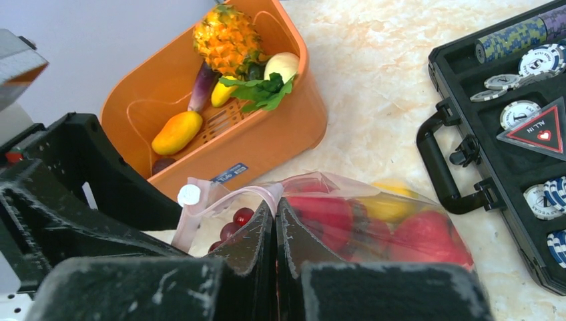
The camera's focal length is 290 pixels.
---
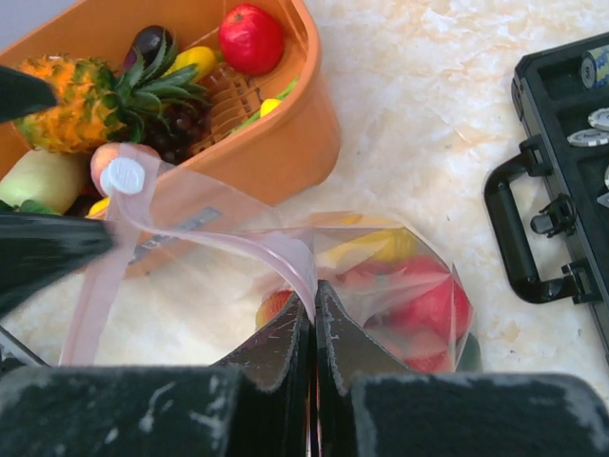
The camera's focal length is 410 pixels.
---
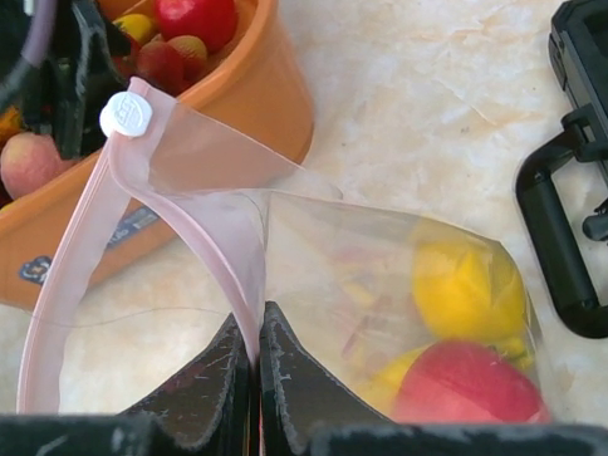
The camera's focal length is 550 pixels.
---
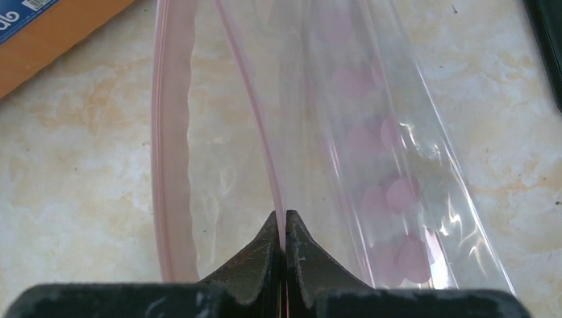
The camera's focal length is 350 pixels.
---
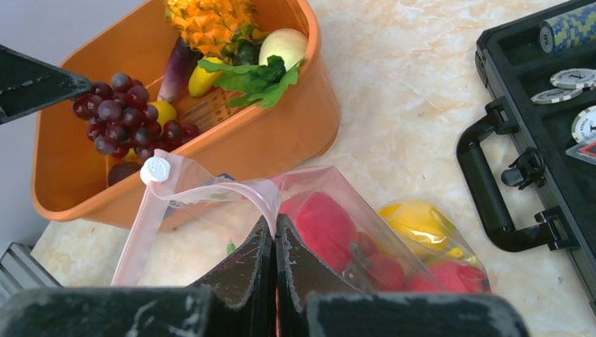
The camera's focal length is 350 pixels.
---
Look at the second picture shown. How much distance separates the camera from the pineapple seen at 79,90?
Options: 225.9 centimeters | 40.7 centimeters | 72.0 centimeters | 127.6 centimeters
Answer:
40.7 centimeters
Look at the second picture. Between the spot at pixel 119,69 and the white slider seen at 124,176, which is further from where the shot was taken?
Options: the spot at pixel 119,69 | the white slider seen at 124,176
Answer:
the spot at pixel 119,69
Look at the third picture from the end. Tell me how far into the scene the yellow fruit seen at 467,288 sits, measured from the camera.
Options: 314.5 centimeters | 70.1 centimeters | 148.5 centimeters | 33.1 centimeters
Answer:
33.1 centimeters
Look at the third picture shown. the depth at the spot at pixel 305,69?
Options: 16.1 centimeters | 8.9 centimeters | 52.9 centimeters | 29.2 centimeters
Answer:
52.9 centimeters
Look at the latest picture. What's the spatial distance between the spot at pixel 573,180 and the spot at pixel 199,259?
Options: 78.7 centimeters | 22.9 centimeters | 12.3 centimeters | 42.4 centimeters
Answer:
42.4 centimeters
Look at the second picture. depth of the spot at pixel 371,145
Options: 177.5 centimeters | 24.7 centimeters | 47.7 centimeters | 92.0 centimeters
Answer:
47.7 centimeters
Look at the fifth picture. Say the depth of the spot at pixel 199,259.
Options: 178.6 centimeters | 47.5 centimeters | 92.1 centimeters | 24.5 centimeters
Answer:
47.5 centimeters
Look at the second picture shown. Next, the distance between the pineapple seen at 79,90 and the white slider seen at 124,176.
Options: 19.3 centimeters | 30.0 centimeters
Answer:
30.0 centimeters
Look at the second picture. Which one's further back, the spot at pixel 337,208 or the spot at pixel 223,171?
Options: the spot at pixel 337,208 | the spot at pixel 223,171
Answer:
the spot at pixel 337,208
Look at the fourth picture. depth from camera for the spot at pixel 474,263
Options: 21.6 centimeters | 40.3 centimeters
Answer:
21.6 centimeters
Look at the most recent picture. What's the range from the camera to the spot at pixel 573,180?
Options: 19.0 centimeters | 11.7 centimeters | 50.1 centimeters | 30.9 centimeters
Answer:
30.9 centimeters
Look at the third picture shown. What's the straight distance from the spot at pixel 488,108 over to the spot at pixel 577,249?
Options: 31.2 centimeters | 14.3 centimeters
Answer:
14.3 centimeters
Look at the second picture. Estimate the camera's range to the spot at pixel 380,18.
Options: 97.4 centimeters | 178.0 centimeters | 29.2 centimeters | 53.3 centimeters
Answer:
53.3 centimeters
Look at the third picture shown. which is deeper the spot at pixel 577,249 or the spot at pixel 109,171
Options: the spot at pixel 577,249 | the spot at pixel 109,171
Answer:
the spot at pixel 577,249
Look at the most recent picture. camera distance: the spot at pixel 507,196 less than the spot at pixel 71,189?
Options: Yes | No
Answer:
Yes
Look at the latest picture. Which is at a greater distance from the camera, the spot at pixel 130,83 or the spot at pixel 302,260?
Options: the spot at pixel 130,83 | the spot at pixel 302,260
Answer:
the spot at pixel 130,83
